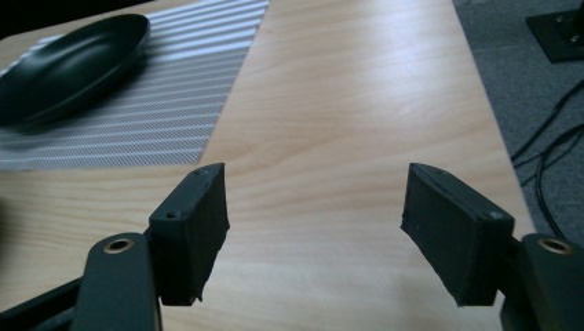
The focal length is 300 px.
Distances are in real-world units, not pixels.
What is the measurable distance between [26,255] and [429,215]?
25.5cm

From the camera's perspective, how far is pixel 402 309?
12.5 centimetres

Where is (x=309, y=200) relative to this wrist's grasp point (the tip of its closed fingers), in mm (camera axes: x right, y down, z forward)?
(1, 14, 58)

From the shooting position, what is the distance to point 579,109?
3.219 ft

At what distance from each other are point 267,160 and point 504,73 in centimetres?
133.5

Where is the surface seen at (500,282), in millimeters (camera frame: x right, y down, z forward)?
(48, 27, 68)

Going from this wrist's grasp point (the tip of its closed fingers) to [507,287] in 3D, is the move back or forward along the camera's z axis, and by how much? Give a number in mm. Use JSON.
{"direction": "back", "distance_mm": 46}

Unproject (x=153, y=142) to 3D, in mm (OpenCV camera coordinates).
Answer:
(-113, -18, 245)

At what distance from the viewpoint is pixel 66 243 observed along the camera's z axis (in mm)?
201

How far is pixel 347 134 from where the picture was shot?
19.3cm

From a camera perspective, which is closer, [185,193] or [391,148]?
[185,193]

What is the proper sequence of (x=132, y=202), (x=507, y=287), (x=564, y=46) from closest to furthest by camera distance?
(x=507, y=287) < (x=132, y=202) < (x=564, y=46)

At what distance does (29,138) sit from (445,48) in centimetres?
39.9

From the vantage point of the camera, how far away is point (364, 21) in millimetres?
274

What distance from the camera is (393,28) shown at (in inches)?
10.05

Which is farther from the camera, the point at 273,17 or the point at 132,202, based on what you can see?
the point at 273,17

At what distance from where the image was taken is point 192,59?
0.320 metres

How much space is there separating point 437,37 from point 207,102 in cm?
19.4

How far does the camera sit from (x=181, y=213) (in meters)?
0.070

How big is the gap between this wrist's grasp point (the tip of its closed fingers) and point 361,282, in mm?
57

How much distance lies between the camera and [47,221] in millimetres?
220

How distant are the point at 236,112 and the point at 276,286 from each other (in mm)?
144

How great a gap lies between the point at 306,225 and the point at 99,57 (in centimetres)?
37.8

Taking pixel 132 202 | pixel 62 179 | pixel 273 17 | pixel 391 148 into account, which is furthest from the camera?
pixel 273 17

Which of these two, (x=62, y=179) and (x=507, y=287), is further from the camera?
(x=62, y=179)

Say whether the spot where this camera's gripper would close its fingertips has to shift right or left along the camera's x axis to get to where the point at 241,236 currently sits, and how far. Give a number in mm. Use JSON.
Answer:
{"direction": "left", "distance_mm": 37}

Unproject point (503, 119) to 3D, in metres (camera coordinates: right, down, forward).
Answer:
(0.744, -0.161, 1.043)
